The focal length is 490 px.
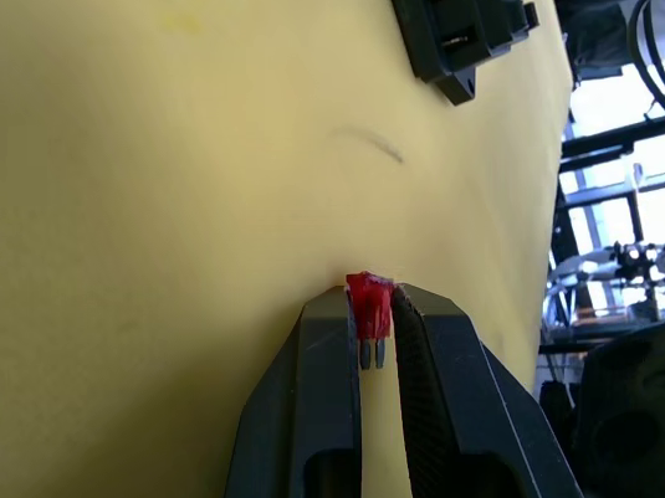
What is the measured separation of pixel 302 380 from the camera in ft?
0.219

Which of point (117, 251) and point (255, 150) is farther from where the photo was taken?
point (255, 150)

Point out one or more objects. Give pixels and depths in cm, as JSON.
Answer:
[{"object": "red fuse", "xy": [369, 307], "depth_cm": 9.9}]

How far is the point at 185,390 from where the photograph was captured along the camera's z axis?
6.7cm

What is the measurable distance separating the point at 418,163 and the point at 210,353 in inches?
3.81

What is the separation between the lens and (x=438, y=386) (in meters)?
0.065

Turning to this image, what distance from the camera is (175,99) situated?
0.242 ft

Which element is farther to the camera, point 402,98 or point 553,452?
point 402,98

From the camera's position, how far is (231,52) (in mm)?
86

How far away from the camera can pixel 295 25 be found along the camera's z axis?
0.344ft

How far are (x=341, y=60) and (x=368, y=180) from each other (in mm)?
29

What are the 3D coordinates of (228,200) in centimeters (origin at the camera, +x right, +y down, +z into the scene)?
(-1.7, -0.8, 7.9)

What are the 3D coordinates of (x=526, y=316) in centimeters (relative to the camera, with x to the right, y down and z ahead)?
(8.6, 3.0, 22.1)

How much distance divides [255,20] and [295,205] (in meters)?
0.036

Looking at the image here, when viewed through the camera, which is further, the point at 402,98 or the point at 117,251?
the point at 402,98

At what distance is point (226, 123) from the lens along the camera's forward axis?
0.269 ft

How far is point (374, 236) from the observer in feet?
0.381
